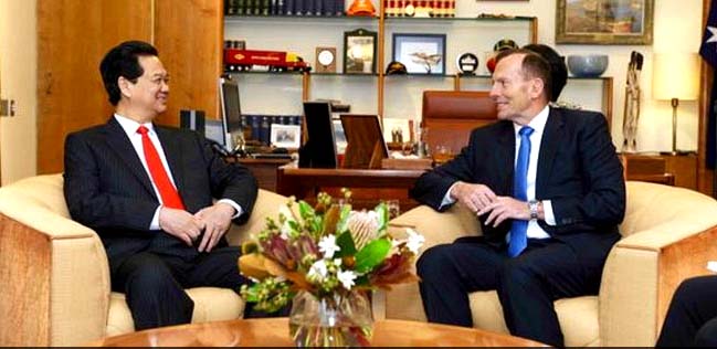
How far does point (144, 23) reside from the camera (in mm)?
6105

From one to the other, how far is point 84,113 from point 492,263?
3216 mm

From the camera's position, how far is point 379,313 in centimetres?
344

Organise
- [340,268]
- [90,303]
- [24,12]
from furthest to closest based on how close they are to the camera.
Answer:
[24,12] > [90,303] > [340,268]

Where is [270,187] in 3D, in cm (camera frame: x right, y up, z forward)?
(-40, -6, 468)

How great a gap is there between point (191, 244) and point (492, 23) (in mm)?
4423

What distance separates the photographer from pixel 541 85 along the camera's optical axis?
3.63m

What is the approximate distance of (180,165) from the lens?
3.63m

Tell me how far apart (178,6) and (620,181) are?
3.99 metres

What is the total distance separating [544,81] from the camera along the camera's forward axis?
363 centimetres

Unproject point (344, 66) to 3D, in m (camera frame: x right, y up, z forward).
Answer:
(-0.10, 0.77, 7.38)

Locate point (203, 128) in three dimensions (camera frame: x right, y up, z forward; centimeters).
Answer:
(-76, 23, 508)

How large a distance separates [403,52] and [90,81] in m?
2.44

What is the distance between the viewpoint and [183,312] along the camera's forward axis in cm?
306

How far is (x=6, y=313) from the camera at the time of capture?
3020 millimetres

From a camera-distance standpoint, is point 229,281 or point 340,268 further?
point 229,281

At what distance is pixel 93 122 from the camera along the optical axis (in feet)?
19.3

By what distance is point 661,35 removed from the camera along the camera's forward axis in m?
7.36

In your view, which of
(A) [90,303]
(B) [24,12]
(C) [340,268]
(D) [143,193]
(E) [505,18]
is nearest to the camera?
(C) [340,268]

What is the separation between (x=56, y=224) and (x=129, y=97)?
0.75m

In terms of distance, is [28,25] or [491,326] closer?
[491,326]

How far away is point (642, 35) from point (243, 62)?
2834 mm

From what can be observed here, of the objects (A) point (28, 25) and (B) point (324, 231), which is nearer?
(B) point (324, 231)
